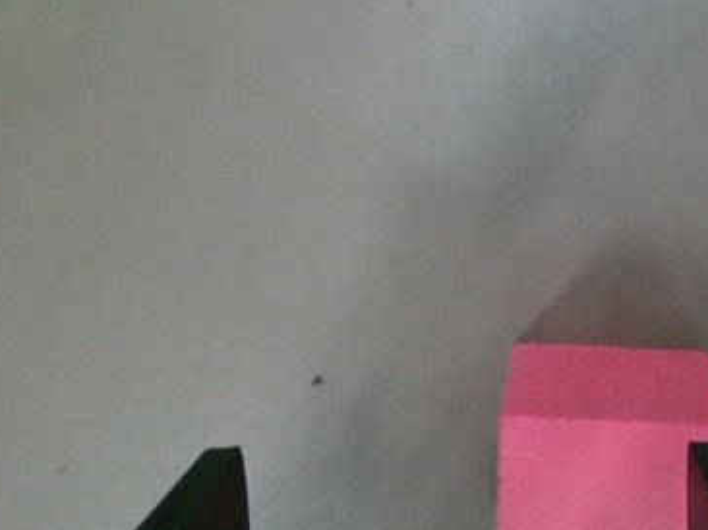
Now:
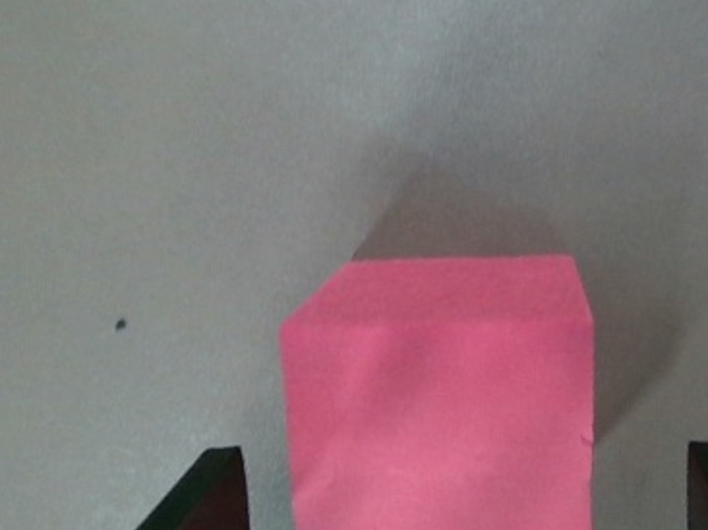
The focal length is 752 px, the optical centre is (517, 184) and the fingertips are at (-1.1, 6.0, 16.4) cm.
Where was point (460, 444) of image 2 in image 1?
[636, 518]
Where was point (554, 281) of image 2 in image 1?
[702, 379]
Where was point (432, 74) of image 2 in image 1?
[599, 194]
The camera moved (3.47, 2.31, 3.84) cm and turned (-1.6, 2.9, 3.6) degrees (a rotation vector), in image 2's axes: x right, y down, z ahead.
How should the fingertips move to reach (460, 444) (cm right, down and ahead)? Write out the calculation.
Same point in image 1: (636, 518)
Lens distortion: small
Without the rotation = (636, 518) rotated by (1.6, -2.9, -3.6) degrees = (616, 484)
Shift in x = 616 - 460 = 156 px
Pixels from centre = 616 - 517 = 99 px
Depth = (focal length · move right - pixels from centre · move ahead) / shift = (752 · 3.47 - 99 · 3.84) / 156 = (2609.44 - 380.16) / 156 = 2229.28 / 156 = 14.3 cm
Right of the camera = (x - centre x) · depth / focal length = (460 - 517) · 14.3 / 752 = -1.1 cm
Down from the camera = (y - centre y) · depth / focal length = (444 - 184) · 14.3 / 752 = 4.9 cm
Offset = (right, down, depth) - fingertips = (-1.1, 4.9, 14.3) - (-1.1, 6.0, 16.4) = (0.0, -1.1, -2.1) cm
If I closed now, would that point be between the fingertips? maybe
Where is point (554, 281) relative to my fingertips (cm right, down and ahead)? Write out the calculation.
Same point in image 1: (702, 379)
Lens distortion: small
Without the rotation = (702, 379) rotated by (1.6, -2.9, -3.6) degrees = (672, 344)
Shift in x = 672 - 554 = 118 px
Pixels from centre = 672 - 517 = 155 px
Depth = (focal length · move right - pixels from centre · move ahead) / shift = (752 · 3.47 - 155 · 3.84) / 118 = (2609.44 - 595.2) / 118 = 2014.24 / 118 = 17.1 cm
Right of the camera = (x - centre x) · depth / focal length = (554 - 517) · 17.1 / 752 = 0.8 cm
Down from the camera = (y - centre y) · depth / focal length = (281 - 184) · 17.1 / 752 = 2.2 cm
Offset = (right, down, depth) - fingertips = (0.8, 2.2, 17.1) - (-1.1, 6.0, 16.4) = (1.9, -3.8, 0.7) cm
If I closed now, would that point be between the fingertips? no
